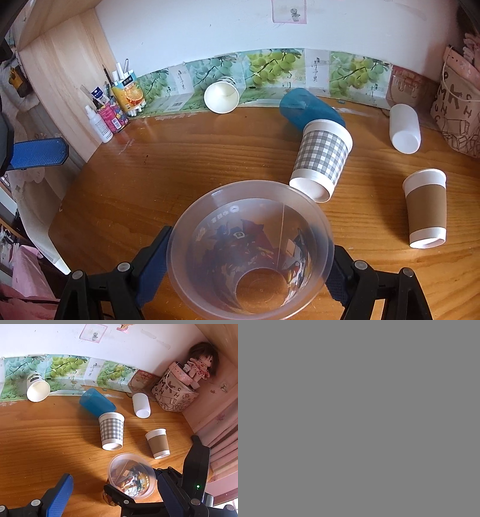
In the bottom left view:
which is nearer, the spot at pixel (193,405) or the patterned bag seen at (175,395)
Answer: The patterned bag seen at (175,395)
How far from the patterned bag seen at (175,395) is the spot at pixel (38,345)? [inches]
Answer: Approximately 22.8 in
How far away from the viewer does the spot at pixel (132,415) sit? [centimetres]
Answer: Approximately 49.1 cm
